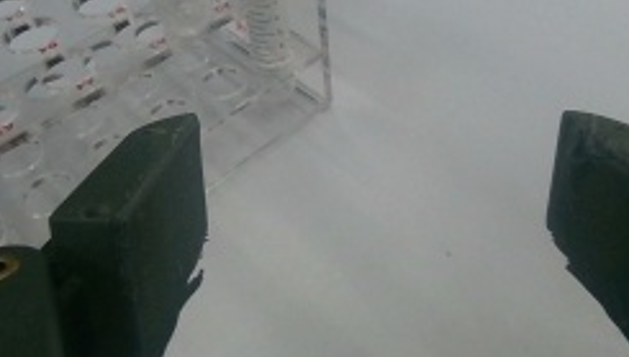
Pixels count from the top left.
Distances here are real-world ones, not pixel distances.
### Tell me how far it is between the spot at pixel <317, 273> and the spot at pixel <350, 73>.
0.104 m

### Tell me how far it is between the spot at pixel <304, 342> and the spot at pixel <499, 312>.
0.063 m

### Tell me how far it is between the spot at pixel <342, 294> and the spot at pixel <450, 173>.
0.065 m

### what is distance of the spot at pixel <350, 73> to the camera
0.256 m

